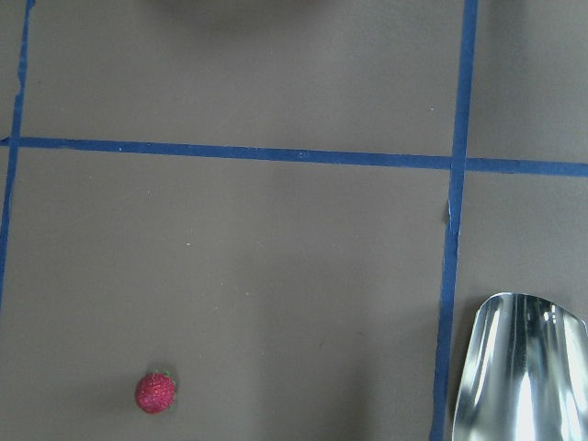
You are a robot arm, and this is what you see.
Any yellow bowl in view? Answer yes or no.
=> no
